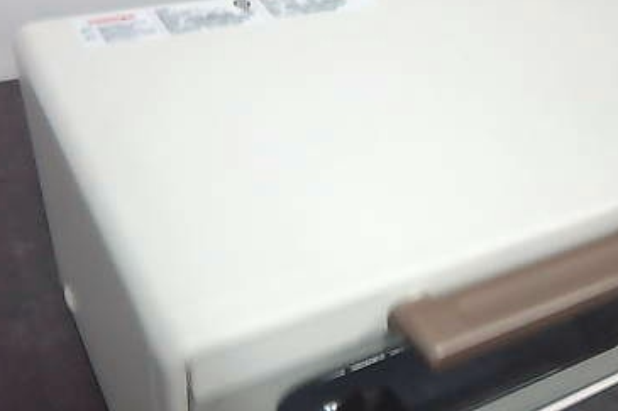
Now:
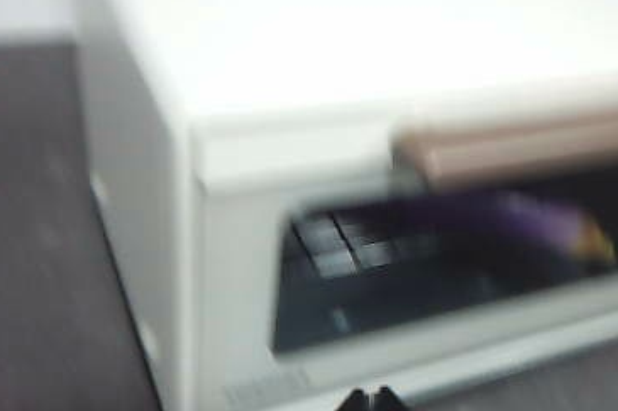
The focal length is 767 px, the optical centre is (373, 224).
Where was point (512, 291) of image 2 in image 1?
[506, 385]
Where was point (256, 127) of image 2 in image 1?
[251, 341]
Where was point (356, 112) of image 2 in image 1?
[353, 303]
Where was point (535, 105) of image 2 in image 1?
[533, 253]
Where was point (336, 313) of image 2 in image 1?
out of view
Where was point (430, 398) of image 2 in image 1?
out of view
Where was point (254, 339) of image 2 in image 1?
out of view
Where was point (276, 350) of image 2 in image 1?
out of view
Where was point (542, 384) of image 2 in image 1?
out of view
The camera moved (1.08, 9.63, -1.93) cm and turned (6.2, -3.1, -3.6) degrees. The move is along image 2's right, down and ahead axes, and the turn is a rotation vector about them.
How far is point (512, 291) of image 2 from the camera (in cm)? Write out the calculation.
In image 1: (506, 385)
Lens distortion: small
Without the rotation = (506, 385) rotated by (-6.2, 3.1, 3.6) degrees = (540, 486)
Shift in y = 486 - 291 = 195 px
Pixels from centre = 486 - 224 = 262 px
Depth = (focal length * move down - pixels from centre * move ahead) / shift = (767 * 9.63 - 262 * (-1.93)) / 195 = (7386.21 - (-505.66)) / 195 = 7891.87 / 195 = 40.5 cm
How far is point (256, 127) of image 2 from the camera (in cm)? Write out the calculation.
In image 1: (251, 341)
Lens distortion: small
Without the rotation = (251, 341) rotated by (-6.2, 3.1, 3.6) degrees = (281, 420)
Shift in y = 420 - 127 = 293 px
Pixels from centre = 420 - 224 = 196 px
Depth = (focal length * move down - pixels from centre * move ahead) / shift = (767 * 9.63 - 196 * (-1.93)) / 293 = (7386.21 - (-378.28)) / 293 = 7764.49 / 293 = 26.5 cm
